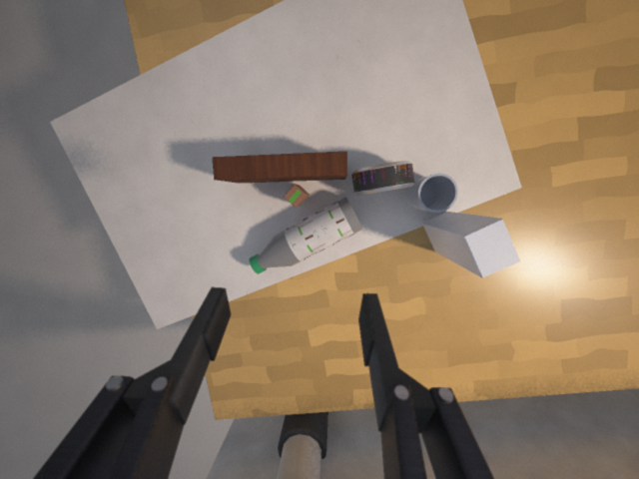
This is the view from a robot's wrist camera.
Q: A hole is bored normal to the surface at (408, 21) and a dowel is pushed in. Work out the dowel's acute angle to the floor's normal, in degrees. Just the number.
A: 0
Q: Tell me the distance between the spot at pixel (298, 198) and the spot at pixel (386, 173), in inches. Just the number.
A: 4.9
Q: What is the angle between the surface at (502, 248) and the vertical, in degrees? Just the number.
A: 90
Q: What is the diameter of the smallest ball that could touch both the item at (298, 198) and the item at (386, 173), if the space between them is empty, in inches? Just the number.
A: 2.7
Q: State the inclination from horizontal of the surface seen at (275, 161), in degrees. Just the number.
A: 0
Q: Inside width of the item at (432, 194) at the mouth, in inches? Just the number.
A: 1.8
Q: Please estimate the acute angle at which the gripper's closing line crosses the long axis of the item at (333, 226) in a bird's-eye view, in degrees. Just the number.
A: 31
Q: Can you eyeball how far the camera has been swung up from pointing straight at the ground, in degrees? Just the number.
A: 10
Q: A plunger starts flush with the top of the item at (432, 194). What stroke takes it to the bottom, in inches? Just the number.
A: 2.3
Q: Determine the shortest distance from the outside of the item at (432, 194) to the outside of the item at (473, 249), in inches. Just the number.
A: 0.7
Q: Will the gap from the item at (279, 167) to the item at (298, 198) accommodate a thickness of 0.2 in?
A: yes
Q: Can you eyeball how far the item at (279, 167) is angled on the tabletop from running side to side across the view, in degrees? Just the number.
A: 2
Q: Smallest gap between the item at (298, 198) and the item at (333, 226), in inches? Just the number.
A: 0.9
